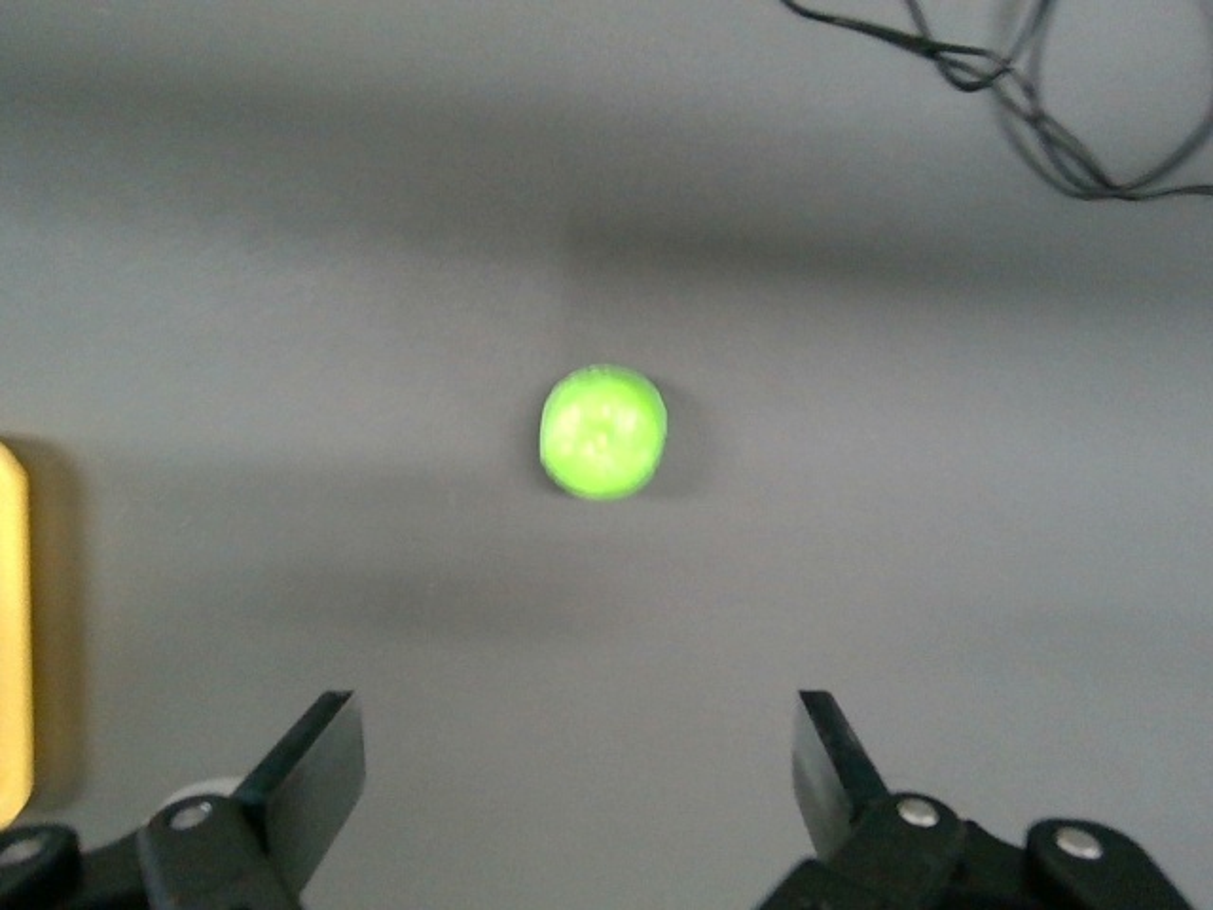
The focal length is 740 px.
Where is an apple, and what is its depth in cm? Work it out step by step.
Pixel: (601, 431)
Endpoints: (603, 366), (603, 499)
Span in the image = 499 - 366 = 133 px
True span: about 7.2 cm
Distance = focal length * true span / span in the image = 740 * 7.2 / 133 = 40.1 cm
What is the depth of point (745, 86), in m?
0.424
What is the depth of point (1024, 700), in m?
0.474
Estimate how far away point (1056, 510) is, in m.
0.456
